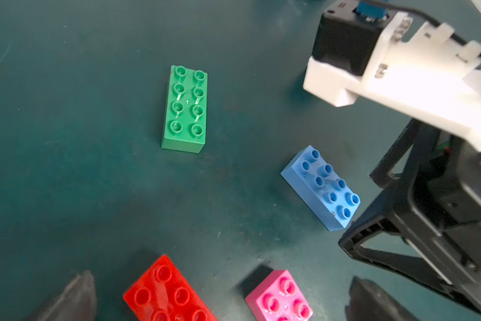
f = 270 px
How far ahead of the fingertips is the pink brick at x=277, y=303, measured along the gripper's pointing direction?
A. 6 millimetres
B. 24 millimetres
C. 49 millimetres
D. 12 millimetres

C.

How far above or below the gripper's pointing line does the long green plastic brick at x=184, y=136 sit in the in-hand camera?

up: 2 millimetres

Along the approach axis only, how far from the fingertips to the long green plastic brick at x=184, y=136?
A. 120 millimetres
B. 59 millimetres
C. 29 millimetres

A.

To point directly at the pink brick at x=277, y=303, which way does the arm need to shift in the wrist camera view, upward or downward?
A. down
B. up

A.

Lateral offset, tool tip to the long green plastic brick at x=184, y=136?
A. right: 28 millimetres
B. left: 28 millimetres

B.

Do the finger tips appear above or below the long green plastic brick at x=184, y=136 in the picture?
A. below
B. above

A.

